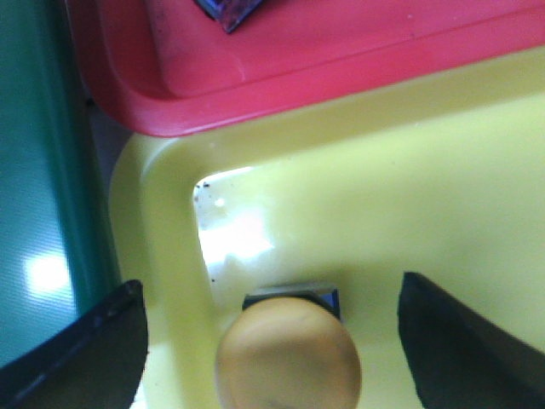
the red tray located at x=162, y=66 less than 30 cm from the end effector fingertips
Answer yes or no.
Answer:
Yes.
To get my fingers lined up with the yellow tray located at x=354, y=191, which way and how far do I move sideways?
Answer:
Right: 3.4 cm.
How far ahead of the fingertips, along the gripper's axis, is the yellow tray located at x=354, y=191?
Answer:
About 7.7 cm.
